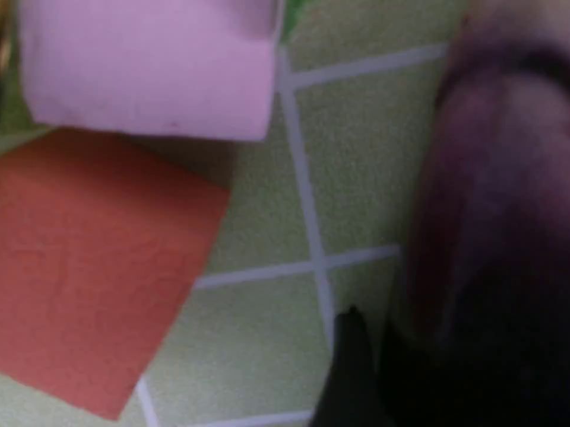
Given 7 cm, is pixel (526, 331) nearer the camera than that?
No

I'd like the distance from the camera to pixel (198, 221).
About 9.2 cm

Pixel (29, 73) closer than pixel (300, 25)?
Yes

Find the distance between pixel (173, 78) and the camera.
About 7.8 cm

How far does the eggplant at (516, 237) lie from the point of view of this shot?
About 9.5 cm

distance camera pixel (510, 229)
About 9.5 cm

